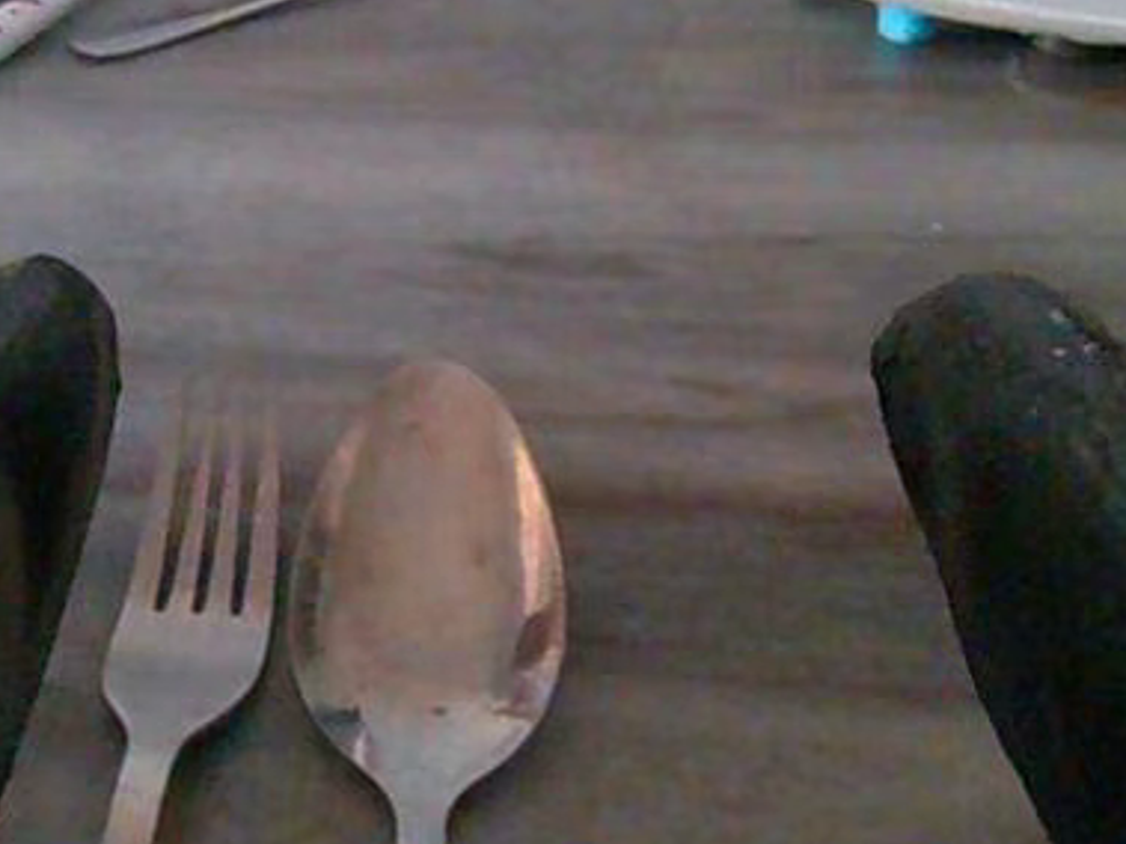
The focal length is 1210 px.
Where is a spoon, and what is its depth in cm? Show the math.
Location: (429, 583)
Edges: (292, 671), (560, 671)
Size in the image = 560 - 292 = 268 px
Actual size: about 3.8 cm
Distance from the camera = focal length * actual size / size in the image = 1210 * 3.8 / 268 = 17.2 cm
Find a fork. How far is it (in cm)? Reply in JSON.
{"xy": [167, 655], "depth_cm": 16.8}
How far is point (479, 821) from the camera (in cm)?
15.3
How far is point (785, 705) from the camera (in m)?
0.168
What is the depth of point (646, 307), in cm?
24.4
